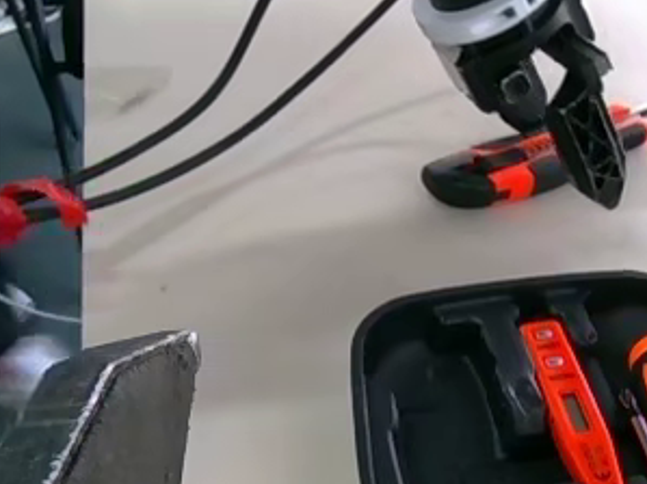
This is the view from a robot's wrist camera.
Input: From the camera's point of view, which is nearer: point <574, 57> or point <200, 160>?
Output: Point <574, 57>
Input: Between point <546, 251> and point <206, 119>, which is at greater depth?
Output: Point <206, 119>
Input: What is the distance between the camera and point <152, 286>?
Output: 35.3 centimetres
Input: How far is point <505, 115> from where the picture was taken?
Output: 35.8 centimetres
